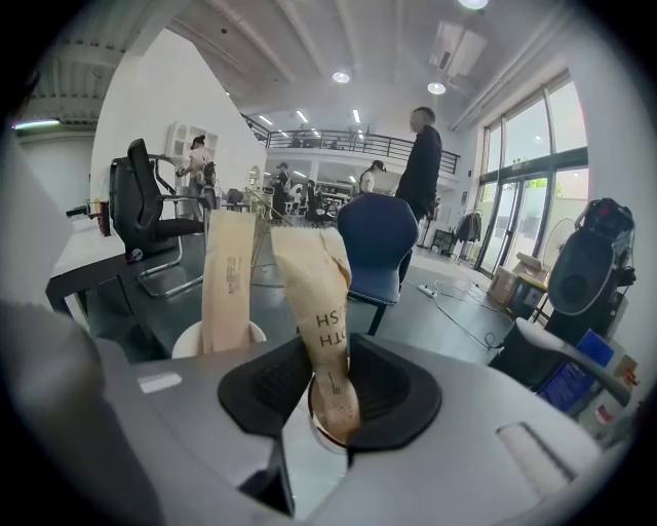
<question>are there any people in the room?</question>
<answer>yes, several people are standing around in the background.</answer>
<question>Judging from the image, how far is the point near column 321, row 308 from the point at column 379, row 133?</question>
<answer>As the crow flies, the point near column 321, row 308 to the point at column 379, row 133 is 656 centimeters.</answer>
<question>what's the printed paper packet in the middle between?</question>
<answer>it's between the two black fingers of the gripper.</answer>
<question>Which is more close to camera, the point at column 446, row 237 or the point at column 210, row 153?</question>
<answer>In this photo, of the point at column 446, row 237 and the point at column 210, row 153, the one closer to the camera is the point at column 210, row 153.</answer>
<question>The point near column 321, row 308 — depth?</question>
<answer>From the lens, the point near column 321, row 308 is about 9 centimeters away.</answer>
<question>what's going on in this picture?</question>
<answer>a black-tipped gripper is at a paper-wrapped item in a big, bright room with white walls, office chairs and several people in the background.</answer>
